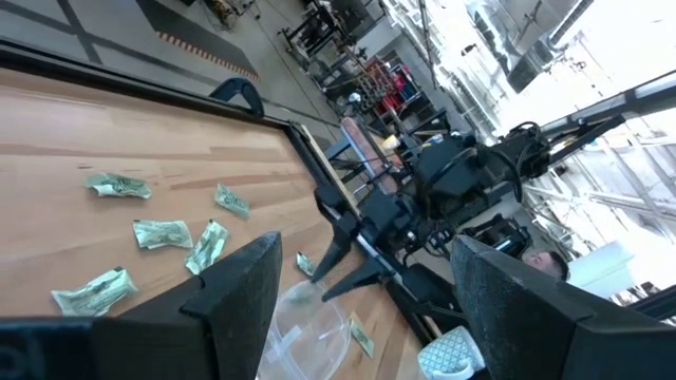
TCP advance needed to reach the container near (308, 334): 24 centimetres.
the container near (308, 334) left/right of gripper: Left.
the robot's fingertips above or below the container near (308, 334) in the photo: Above.
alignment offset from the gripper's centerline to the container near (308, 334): Left 5 centimetres and down 25 centimetres.
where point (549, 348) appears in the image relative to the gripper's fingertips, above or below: Below.
